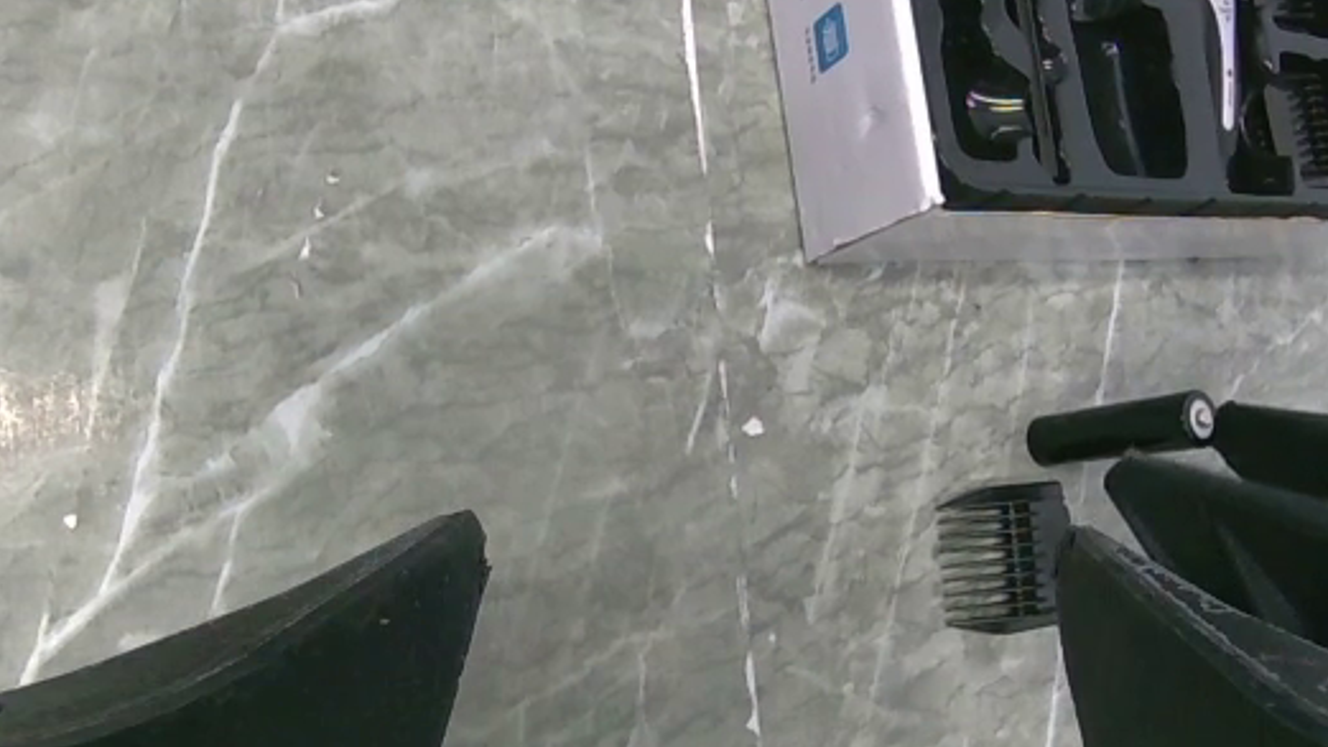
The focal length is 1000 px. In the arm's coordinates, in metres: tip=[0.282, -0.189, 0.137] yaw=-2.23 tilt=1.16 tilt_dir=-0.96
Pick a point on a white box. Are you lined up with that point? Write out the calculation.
White box: at (873, 205)
Spot straight below the gripper: (504, 570)
Error right in the picture ≈ 0.081 m
Error up in the picture ≈ 0.101 m
Picture right, in the arm's axes = (cos(yaw), sin(yaw)) = (cos(-2.23), sin(-2.23)) = (-0.612, -0.790)
Picture up, in the arm's axes = (-sin(yaw), cos(yaw)) = (0.790, -0.612)
Move = error right × picture right + error up × picture up = 0.081 × (-0.612, -0.790) + 0.101 × (0.790, -0.612) = (0.030, -0.126) m
Target = tip + move = (0.282, -0.189) + (0.030, -0.126) = (0.312, -0.315) m
Distance to move = √(0.030² + (-0.126)²) = 0.130 m
Lined up (within 0.02 m)? 0.130 ≥ 0.02, so no
